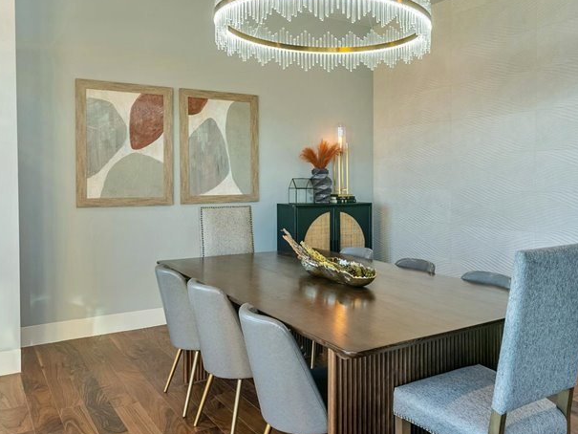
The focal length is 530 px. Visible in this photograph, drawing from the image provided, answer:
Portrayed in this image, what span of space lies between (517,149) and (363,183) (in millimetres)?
2023

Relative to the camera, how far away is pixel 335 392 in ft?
6.33

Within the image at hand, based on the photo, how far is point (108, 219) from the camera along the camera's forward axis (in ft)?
15.1

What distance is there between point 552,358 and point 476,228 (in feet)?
9.89

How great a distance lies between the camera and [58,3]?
4.29 metres

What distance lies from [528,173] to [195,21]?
3163mm

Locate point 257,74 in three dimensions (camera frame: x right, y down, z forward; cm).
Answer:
(-28, -138, 511)

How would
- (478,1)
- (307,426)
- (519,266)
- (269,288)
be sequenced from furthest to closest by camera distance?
(478,1)
(269,288)
(307,426)
(519,266)

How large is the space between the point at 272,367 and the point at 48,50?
3.43m

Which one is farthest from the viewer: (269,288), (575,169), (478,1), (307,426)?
(478,1)

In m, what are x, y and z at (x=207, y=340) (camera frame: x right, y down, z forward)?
(-0.33, 0.53, 2.48)

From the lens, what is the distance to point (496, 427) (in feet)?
5.27

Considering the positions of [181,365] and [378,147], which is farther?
[378,147]

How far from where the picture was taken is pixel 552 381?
1.69 metres

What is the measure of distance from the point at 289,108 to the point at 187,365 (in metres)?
2.74

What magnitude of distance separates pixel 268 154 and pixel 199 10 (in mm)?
1437

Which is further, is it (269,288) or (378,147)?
(378,147)

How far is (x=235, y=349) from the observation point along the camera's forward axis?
2389 mm

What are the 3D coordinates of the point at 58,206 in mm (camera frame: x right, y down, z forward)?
(-1714, -107, 4426)

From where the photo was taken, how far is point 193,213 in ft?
16.2

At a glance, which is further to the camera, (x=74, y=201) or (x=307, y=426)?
(x=74, y=201)

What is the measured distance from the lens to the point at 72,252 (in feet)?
14.7

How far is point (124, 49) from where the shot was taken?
4543 millimetres
